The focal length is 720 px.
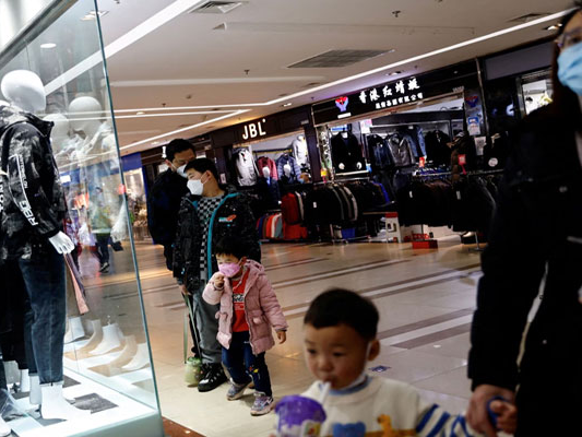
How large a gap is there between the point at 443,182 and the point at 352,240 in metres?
3.05

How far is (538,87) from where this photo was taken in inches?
410

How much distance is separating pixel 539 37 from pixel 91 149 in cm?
800

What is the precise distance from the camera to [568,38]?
49.4 inches

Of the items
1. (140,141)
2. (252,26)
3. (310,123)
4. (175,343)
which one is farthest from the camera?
(140,141)

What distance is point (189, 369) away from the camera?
443 cm

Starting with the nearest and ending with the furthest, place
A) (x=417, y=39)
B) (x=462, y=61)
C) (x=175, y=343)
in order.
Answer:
1. (x=175, y=343)
2. (x=417, y=39)
3. (x=462, y=61)

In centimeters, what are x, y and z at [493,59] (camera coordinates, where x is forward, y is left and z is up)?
(1062, -298, 234)

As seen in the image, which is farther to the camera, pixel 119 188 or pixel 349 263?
pixel 349 263

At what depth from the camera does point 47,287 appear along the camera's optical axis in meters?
3.32

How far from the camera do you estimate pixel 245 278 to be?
12.1 ft

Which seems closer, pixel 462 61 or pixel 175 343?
pixel 175 343

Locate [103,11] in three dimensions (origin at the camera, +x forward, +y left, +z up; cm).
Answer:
(597, 158, 174)

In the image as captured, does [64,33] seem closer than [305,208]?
Yes

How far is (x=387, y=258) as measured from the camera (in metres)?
9.33

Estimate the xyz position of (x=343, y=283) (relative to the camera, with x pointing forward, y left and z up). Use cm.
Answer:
(766, -56, -69)

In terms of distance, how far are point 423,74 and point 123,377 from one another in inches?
365

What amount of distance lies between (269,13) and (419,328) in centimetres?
333

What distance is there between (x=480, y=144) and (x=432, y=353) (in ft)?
22.4

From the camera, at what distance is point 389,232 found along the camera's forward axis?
1157 centimetres

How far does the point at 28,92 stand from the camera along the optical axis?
3331 mm

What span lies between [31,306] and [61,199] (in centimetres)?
53

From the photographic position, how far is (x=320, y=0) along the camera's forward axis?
255 inches
